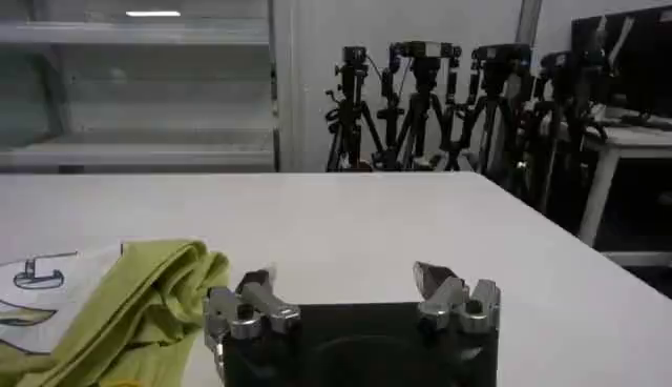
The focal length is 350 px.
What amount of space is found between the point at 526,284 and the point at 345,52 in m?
0.982

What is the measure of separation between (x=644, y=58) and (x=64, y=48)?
217.9 centimetres

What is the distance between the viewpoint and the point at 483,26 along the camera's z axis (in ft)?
5.238

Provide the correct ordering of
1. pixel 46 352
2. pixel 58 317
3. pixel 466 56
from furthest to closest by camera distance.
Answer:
1. pixel 466 56
2. pixel 58 317
3. pixel 46 352

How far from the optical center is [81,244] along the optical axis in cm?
43.8

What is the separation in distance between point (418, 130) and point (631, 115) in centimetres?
104.1

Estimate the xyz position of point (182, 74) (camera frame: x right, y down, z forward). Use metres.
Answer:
(-0.636, -0.506, 1.391)

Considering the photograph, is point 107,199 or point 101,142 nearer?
point 107,199

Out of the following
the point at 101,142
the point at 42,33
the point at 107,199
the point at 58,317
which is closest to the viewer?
the point at 58,317

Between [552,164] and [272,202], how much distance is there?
114.7 cm

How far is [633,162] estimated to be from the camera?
51.85 inches

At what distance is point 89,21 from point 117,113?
1.141 ft

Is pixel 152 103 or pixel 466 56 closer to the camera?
pixel 152 103

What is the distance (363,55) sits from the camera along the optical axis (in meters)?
1.093

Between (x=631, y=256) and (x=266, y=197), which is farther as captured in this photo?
(x=631, y=256)

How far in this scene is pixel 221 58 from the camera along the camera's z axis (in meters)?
1.382

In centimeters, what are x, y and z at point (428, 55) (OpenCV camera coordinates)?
(31.0, -50.6, 121.2)

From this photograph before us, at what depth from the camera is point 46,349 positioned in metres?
0.264

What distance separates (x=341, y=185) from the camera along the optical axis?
659 millimetres

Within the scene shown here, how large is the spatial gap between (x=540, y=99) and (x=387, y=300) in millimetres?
1398

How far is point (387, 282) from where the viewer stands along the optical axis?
1.208ft

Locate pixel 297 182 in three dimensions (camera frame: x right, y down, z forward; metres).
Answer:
(-0.083, -0.034, 0.677)

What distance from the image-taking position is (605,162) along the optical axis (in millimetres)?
1235
